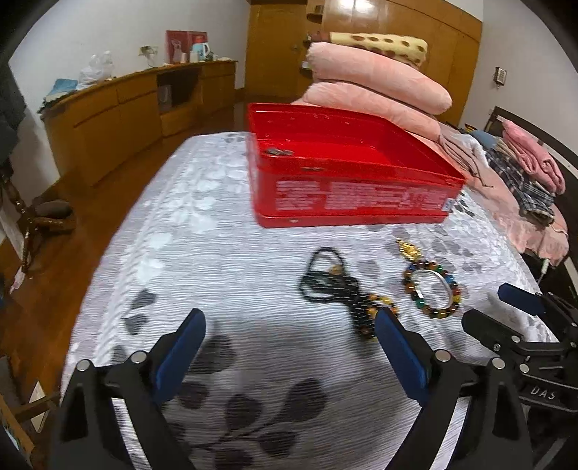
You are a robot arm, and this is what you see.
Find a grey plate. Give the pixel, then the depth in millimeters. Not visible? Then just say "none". none
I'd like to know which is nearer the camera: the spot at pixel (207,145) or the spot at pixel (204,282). The spot at pixel (204,282)
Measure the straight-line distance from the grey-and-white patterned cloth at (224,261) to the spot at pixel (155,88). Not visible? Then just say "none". 1768 millimetres
